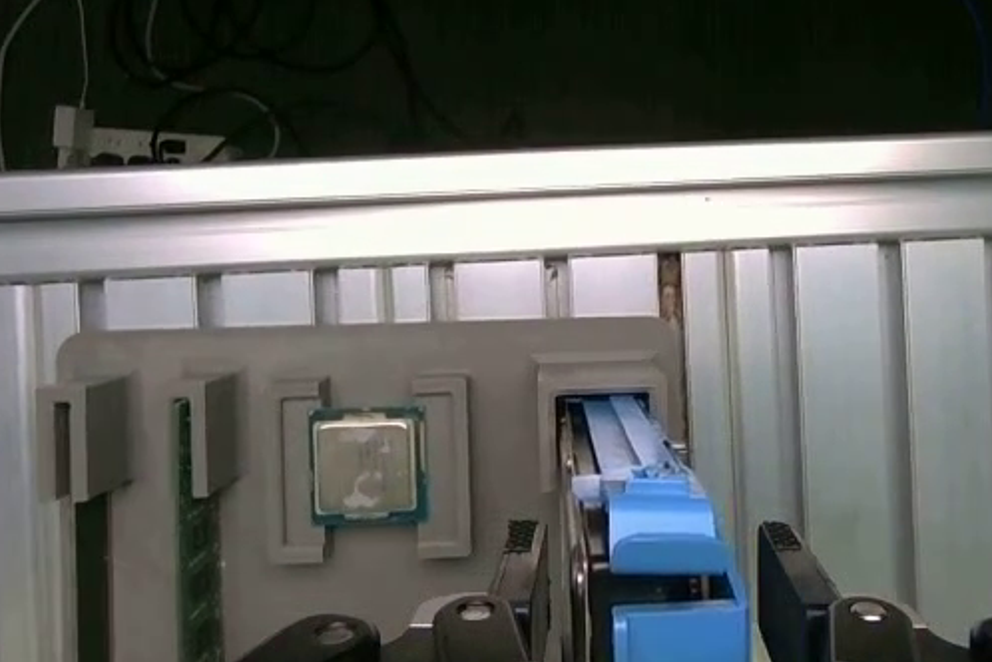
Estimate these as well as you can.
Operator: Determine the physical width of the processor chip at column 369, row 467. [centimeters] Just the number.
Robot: 3.7
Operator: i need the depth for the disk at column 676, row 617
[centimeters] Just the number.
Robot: 11.8
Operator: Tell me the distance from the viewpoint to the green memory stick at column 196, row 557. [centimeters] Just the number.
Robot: 24.4
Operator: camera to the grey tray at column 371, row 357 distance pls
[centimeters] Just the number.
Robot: 26.3
